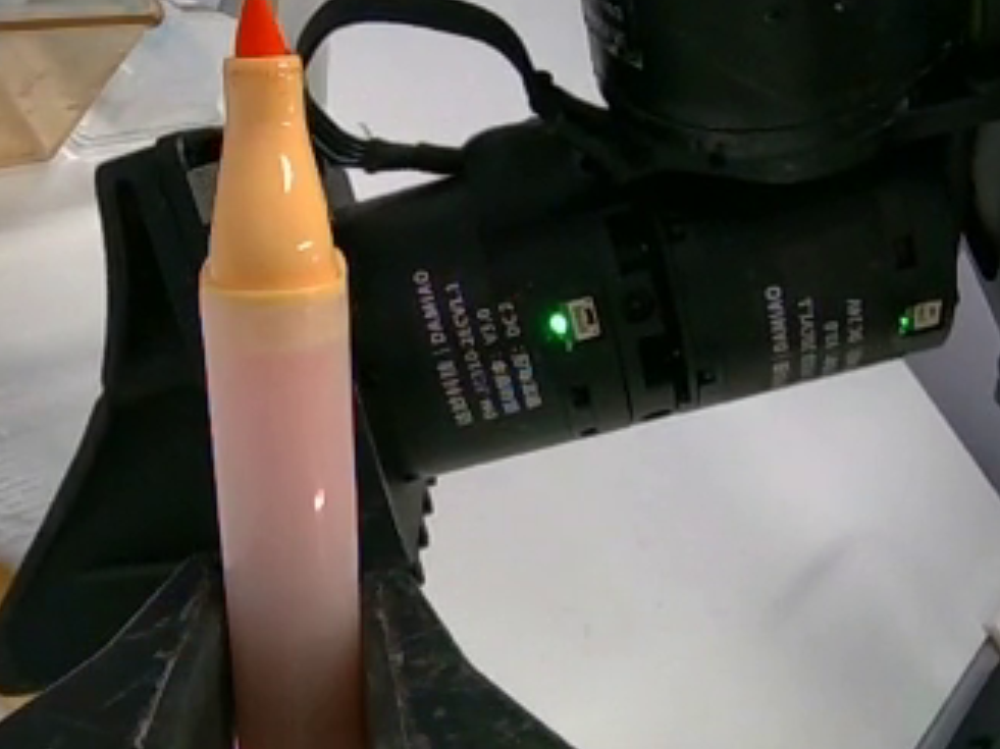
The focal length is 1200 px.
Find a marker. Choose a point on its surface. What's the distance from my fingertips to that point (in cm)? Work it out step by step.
Where the fingertips would meet: pixel (300, 588), depth ≈ 14.9 cm
Marker: pixel (273, 273), depth ≈ 11.0 cm
Ahead = object depth - fingertip depth = 11.0 - 14.9 = -3.9 cm
Right of the fingertips ≈ -0.1 cm
Down from the fingertips ≈ -3.3 cm
Total distance = sqrt(ahead^2 + right^2 + down^2) = sqrt((-3.9)^2 + (-0.1)^2 + (-3.3)^2) = 5.1 cm
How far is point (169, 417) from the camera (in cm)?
22.3
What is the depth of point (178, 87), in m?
0.41
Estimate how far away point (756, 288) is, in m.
0.20
